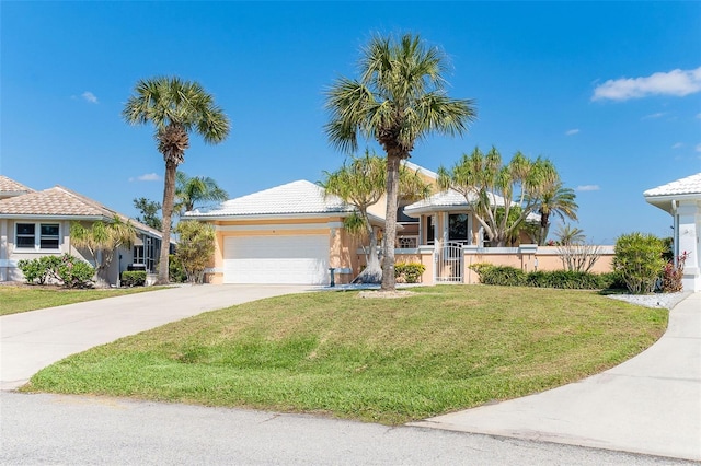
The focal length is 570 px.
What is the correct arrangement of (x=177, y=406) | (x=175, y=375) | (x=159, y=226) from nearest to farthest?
(x=177, y=406) < (x=175, y=375) < (x=159, y=226)

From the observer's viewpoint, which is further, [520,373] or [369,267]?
[369,267]

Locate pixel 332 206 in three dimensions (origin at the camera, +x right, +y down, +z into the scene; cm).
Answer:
(-79, -117, 2494)

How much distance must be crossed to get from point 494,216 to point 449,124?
33.1ft

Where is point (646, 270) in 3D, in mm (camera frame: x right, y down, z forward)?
(8025, 1024, 15430)

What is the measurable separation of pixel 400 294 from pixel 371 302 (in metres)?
1.38

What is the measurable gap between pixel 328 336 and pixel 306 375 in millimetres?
2671

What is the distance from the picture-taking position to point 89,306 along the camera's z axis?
56.5 feet

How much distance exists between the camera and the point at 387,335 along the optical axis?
11445 millimetres

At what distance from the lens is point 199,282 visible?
26453 mm

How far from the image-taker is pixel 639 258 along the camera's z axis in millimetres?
15461

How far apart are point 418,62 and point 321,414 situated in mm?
11235

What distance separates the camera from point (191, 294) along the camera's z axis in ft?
66.1

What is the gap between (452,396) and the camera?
23.6 ft

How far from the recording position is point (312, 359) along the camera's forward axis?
34.9ft

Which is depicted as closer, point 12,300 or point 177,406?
point 177,406

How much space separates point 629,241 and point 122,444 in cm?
1417

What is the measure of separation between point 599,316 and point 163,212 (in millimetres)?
19733

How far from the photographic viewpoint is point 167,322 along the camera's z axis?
46.3 ft

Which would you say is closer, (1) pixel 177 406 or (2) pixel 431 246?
(1) pixel 177 406

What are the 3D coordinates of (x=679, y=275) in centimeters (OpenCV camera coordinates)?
(930, 119, 1609)

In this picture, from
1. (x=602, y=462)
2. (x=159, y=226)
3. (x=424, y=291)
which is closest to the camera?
(x=602, y=462)

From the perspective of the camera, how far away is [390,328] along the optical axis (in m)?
11.8
